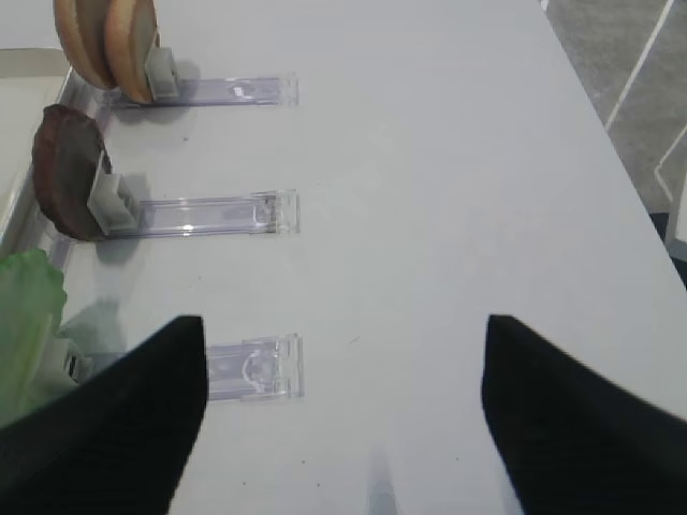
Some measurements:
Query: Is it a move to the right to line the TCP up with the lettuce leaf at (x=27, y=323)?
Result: no
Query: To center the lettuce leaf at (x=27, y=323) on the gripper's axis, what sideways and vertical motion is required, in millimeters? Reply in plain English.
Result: In the gripper's frame, pointing the fingers straight at the lettuce leaf at (x=27, y=323) calls for a shift of 150 mm left and 60 mm down.
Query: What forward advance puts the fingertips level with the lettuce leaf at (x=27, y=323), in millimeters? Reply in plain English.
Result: The gripper's remaining advance to be level with the lettuce leaf at (x=27, y=323) is 114 mm.
